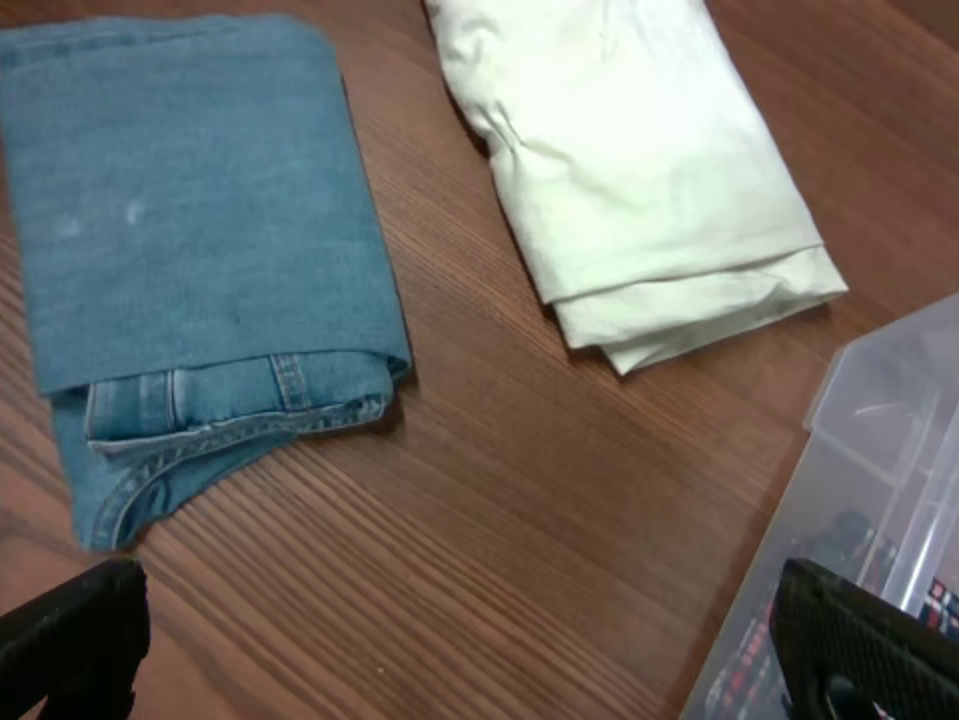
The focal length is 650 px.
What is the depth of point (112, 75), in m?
0.332
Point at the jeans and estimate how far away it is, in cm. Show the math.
Location: (216, 331)
Opposite edges: (25, 297), (372, 211)
Size in the image = √((372 − 25)² + (297 − 211)²) = 357 px
Actual size ≈ 17.3 cm
Distance from the camera = focal length × actual size / size in the image = 650 × 17.3 / 357 = 31.5 cm
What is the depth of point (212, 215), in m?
0.322
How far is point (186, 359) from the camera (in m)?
0.300
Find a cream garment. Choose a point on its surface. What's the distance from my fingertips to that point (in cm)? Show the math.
Where the fingertips would meet: at (458, 591), depth ≈ 9.5 cm
Cream garment: at (656, 211), depth ≈ 36.1 cm
Ahead = object depth − fingertip depth = 36.1 − 9.5 = 26.6 cm
Right of the fingertips ≈ 10.8 cm
Down from the fingertips ≈ -11.8 cm
Distance = √(ahead² + right² + down²) = √(26.6² + 10.8² + (-11.8)²) = 31.0 cm
